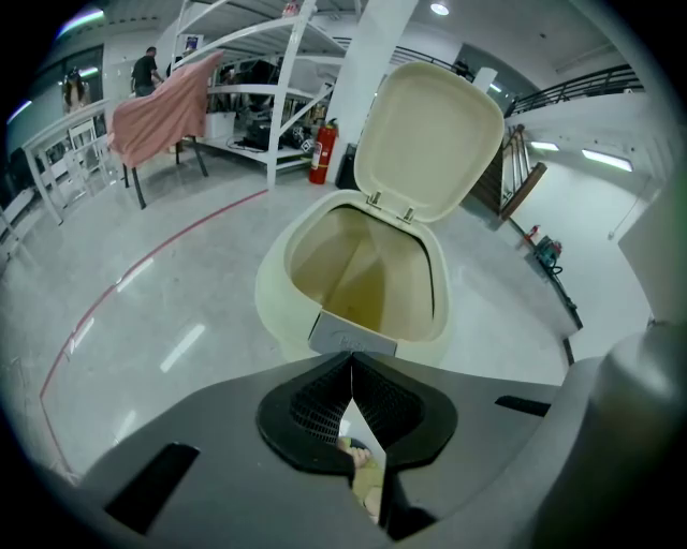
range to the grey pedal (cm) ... 11
